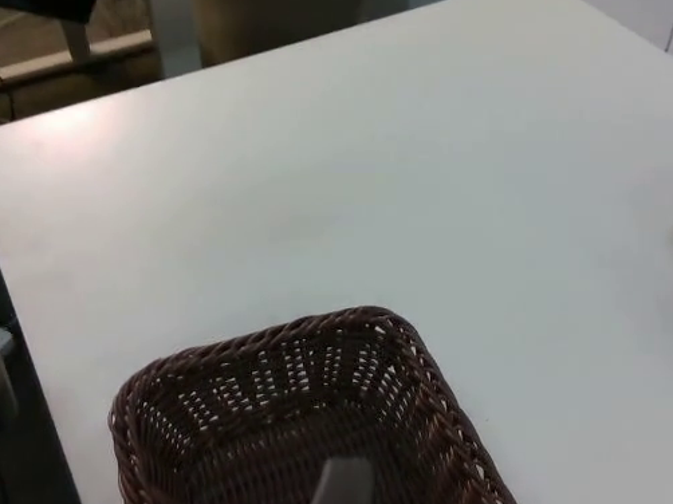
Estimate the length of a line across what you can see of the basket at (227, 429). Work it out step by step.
Physical span ≈ 20.5 cm
Edges: (115, 449), (484, 449)
Span in pixels = 484 - 115 = 369 px
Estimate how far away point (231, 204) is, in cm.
70.6
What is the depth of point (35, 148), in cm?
76.7
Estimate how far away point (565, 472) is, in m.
0.514
